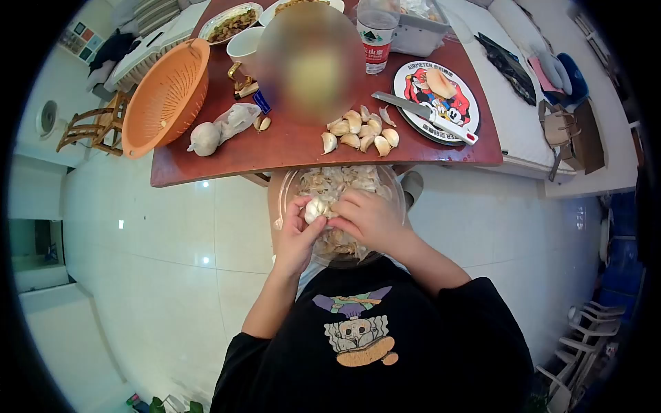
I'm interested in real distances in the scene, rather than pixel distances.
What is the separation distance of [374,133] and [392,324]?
33.0cm

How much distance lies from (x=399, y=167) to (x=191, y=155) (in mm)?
685

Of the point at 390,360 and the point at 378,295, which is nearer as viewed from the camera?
the point at 390,360

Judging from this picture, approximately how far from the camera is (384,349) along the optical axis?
19.1 centimetres

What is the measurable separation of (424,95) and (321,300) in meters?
0.405

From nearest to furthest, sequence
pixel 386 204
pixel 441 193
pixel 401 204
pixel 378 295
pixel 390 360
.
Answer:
pixel 390 360 → pixel 378 295 → pixel 386 204 → pixel 401 204 → pixel 441 193

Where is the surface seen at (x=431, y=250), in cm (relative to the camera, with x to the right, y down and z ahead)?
(17.1, 6.3, 32.3)

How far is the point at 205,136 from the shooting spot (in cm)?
29.8

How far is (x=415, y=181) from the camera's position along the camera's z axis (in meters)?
0.910

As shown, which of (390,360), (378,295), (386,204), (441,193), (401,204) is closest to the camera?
(390,360)

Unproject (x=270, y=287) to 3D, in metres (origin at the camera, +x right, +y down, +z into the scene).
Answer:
(-0.096, 0.121, 0.322)

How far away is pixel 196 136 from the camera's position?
0.295 meters

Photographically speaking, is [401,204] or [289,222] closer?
[289,222]

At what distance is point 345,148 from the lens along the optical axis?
1.099 feet

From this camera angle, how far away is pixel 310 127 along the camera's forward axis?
0.338 m

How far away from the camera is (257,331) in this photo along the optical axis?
322 mm

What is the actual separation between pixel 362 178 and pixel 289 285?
235 mm

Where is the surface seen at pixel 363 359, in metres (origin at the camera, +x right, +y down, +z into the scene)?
(0.036, 0.157, 0.186)

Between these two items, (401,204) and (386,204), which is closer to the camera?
(386,204)

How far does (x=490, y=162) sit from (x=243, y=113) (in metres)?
0.472

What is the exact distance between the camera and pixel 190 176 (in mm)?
342

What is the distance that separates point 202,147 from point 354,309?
13.89 inches

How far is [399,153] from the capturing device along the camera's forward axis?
1.088ft
